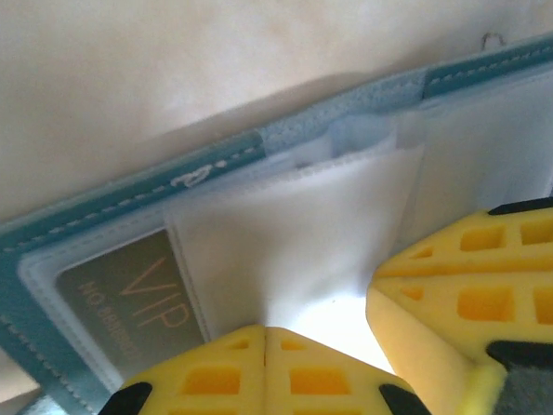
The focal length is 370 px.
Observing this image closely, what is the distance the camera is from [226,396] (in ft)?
0.198

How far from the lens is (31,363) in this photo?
6.7cm

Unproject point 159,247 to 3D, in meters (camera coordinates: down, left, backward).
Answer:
(0.008, 0.022, -0.068)

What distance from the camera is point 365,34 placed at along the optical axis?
7.6cm

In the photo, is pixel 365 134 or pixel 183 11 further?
pixel 365 134

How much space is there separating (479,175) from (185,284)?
0.276 ft

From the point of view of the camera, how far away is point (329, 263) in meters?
0.094

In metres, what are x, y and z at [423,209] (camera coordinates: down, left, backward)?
(0.001, -0.040, -0.100)

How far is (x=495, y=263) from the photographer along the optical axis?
0.083 meters

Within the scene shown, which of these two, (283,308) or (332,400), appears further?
(283,308)

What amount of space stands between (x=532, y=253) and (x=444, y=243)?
2.0 centimetres

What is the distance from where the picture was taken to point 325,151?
0.255 feet

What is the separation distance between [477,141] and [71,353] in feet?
0.350

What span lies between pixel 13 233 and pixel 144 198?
21 mm

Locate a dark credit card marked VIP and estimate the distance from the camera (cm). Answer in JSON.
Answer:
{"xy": [129, 300], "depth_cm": 7.0}

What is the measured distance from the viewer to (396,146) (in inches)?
3.37

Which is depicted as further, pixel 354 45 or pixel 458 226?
pixel 458 226

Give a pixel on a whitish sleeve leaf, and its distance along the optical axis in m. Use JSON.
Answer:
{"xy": [287, 236], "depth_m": 0.083}

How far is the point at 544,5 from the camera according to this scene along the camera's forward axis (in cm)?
9.9
